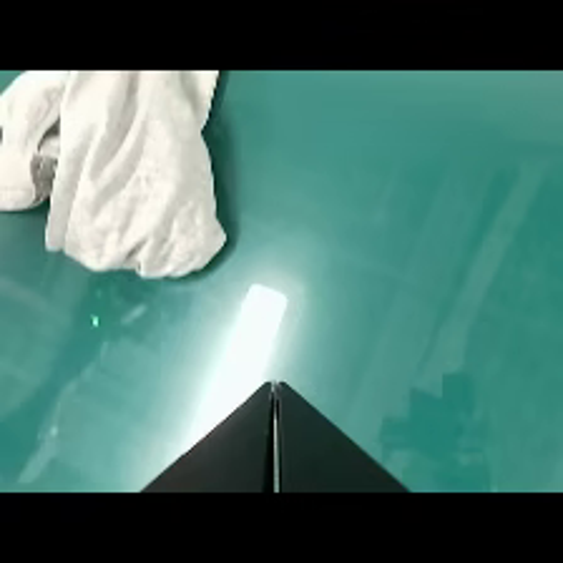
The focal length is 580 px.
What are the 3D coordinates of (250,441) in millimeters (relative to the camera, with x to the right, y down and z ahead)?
(1, 28, 126)

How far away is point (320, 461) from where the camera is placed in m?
0.115

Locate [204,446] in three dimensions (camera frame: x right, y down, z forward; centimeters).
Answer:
(-0.8, 2.8, 12.3)

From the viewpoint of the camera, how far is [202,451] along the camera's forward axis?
0.396ft

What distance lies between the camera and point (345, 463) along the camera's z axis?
0.114 metres

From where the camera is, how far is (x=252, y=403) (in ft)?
0.492

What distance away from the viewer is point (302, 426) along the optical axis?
133mm

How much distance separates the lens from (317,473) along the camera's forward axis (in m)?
0.110

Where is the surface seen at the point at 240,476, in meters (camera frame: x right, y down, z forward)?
(-0.001, 0.031, 0.110)

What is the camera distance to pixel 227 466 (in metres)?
0.113

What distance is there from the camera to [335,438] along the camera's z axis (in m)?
0.124

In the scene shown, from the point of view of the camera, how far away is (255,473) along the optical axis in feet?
0.390
